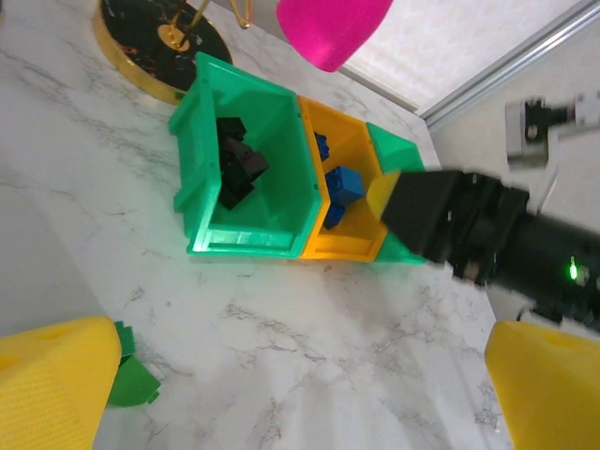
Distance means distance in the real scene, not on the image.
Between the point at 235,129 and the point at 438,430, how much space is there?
0.437 m

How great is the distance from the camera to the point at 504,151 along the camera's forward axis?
29.97 inches

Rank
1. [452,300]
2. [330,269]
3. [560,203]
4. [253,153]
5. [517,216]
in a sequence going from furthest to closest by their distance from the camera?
[560,203] → [452,300] → [330,269] → [253,153] → [517,216]

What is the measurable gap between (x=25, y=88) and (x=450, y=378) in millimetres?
591

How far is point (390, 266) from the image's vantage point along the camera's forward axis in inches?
20.90

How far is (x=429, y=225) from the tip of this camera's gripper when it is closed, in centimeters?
15.2

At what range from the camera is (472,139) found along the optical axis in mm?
821

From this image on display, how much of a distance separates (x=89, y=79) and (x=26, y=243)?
173 mm

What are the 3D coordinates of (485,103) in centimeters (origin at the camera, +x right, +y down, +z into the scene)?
(41.5, -26.7, 81.0)

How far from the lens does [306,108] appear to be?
41.1 centimetres

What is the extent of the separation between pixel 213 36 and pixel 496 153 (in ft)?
2.040

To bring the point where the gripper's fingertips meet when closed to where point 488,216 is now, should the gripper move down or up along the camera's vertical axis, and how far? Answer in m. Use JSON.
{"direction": "up", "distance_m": 0.034}

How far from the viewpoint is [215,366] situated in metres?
0.310

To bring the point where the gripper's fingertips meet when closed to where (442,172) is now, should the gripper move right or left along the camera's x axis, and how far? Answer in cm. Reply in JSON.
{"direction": "right", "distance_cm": 8.6}

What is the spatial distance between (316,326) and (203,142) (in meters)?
0.224

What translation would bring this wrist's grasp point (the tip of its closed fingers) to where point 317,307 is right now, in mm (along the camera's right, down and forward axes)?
(20, 64, 315)

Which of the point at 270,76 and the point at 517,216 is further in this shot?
the point at 270,76

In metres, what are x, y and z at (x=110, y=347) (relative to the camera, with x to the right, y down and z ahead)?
(-0.047, 0.031, 0.090)

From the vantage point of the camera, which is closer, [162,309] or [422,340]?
[162,309]

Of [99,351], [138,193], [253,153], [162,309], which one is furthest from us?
[253,153]

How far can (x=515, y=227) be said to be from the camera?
0.222 metres

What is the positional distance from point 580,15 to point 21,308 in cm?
92.3

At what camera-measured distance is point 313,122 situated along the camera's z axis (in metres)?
0.442

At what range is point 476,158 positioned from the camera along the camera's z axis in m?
0.806

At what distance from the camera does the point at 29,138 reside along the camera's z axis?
289 mm

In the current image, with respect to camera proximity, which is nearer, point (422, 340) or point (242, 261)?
point (242, 261)

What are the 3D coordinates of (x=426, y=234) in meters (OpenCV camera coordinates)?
(0.077, 0.007, 0.222)
